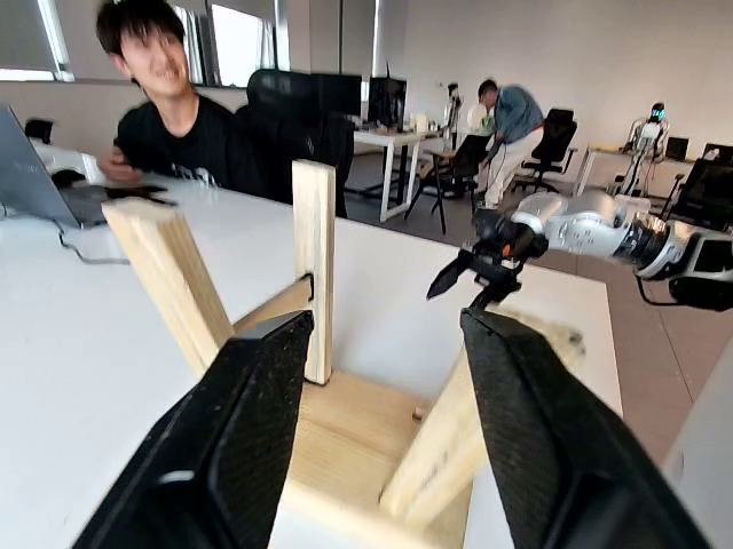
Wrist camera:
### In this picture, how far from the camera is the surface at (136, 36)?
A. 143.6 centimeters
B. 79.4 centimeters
B. 79.4 centimeters

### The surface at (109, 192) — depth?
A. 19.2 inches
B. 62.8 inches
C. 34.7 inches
C. 34.7 inches

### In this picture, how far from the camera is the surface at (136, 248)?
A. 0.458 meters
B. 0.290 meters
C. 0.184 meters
C. 0.184 meters

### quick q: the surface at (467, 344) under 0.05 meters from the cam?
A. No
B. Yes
A. No

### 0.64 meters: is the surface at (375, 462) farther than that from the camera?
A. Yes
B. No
B. No

